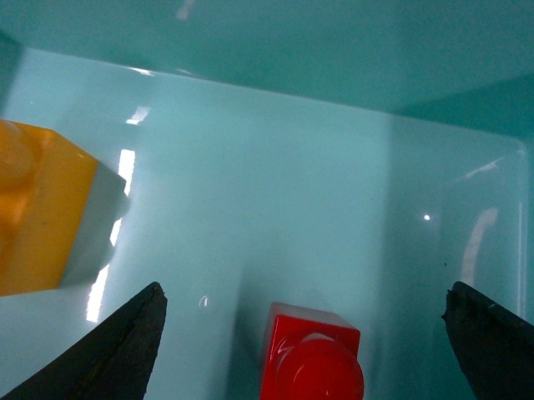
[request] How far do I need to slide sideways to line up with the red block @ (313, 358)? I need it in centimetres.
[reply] 0.3 cm right
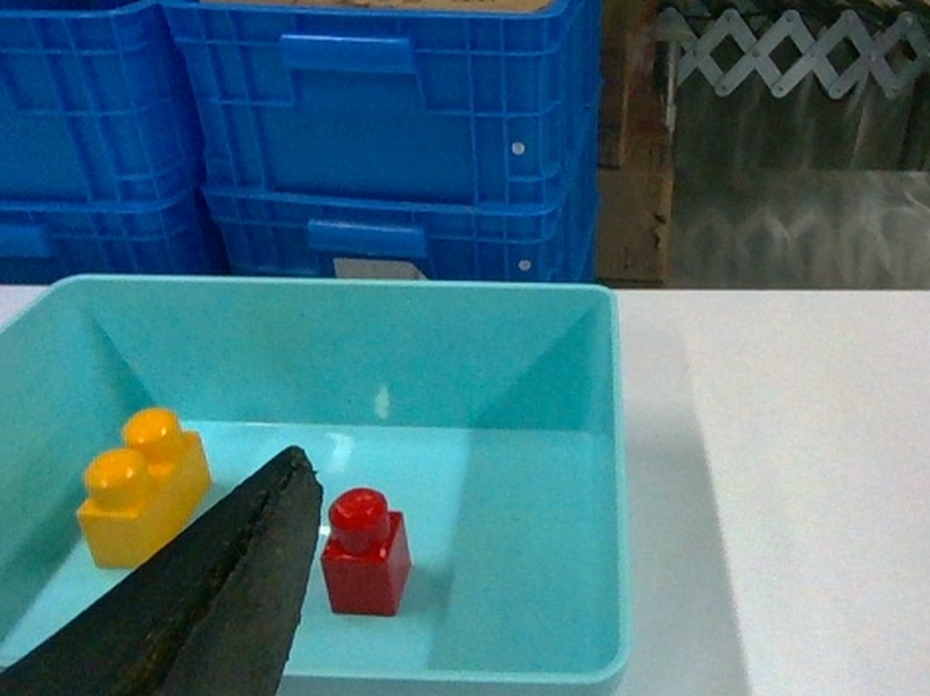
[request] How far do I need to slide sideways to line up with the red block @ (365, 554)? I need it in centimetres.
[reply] 10.2 cm left
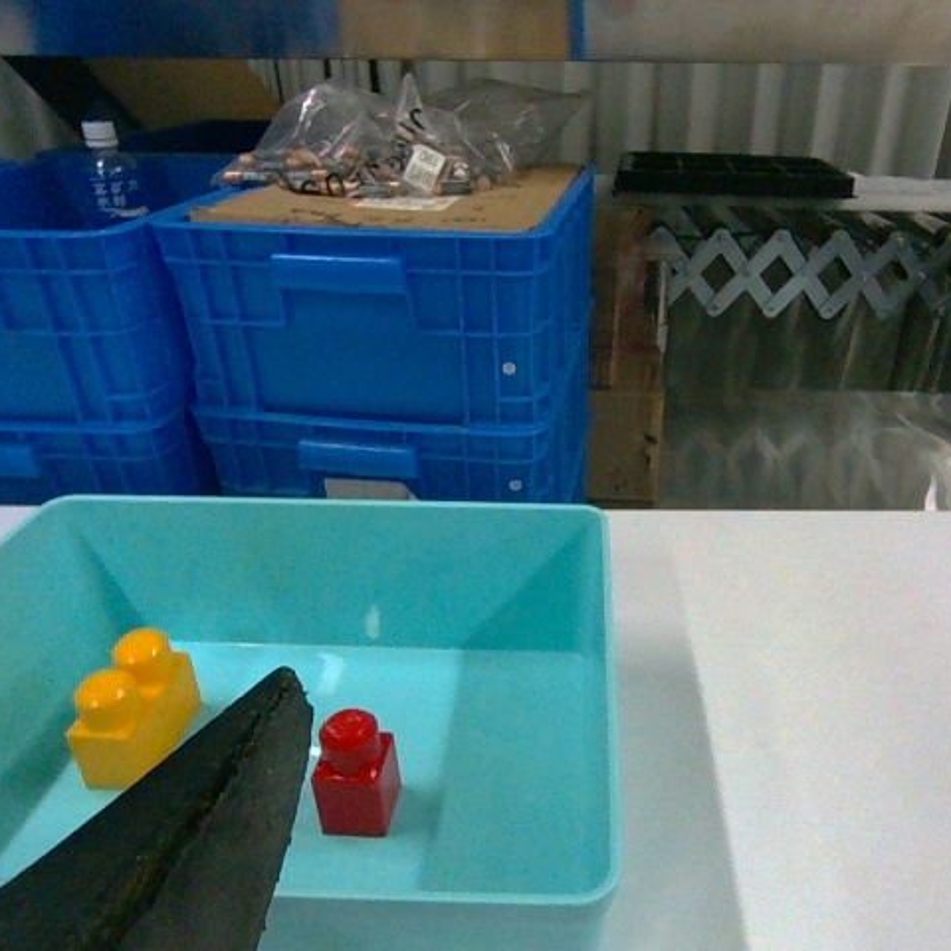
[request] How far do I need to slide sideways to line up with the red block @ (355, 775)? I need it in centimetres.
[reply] 10.2 cm left
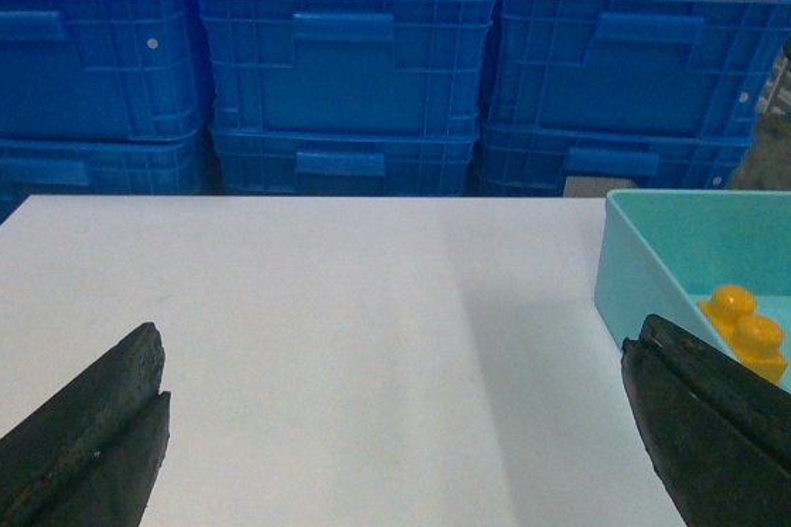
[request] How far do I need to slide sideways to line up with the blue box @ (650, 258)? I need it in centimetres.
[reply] 18.8 cm right
